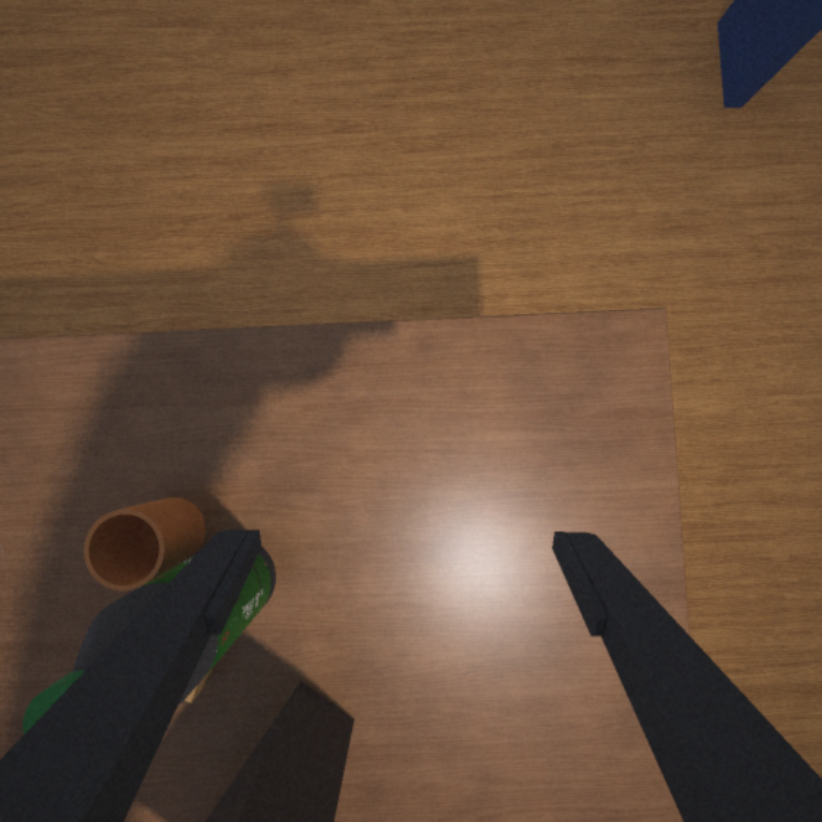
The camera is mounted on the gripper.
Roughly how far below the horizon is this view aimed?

87 deg

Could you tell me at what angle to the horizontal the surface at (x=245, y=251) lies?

0 deg

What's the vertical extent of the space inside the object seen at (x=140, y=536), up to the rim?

2 in

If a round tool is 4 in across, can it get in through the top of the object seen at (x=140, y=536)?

no

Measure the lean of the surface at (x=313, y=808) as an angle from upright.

0 deg

